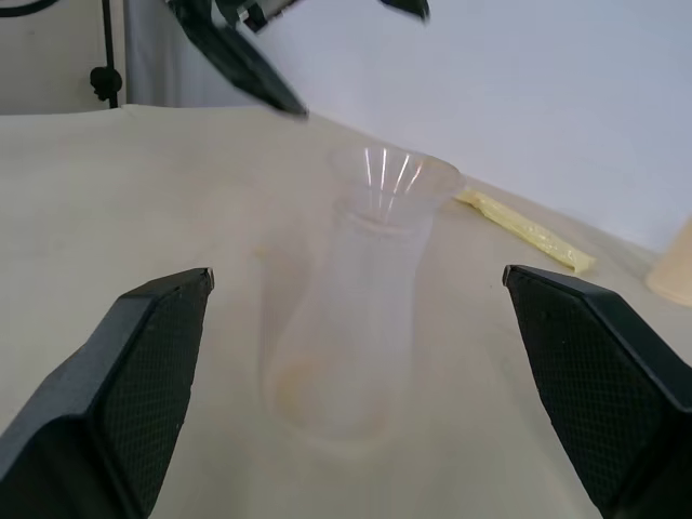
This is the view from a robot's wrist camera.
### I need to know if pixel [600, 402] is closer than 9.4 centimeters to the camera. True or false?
True

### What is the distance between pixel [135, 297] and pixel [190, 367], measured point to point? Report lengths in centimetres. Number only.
2.1

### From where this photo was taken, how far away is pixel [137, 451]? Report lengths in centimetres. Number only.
6.4

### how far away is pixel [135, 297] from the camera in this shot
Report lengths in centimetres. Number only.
7.3

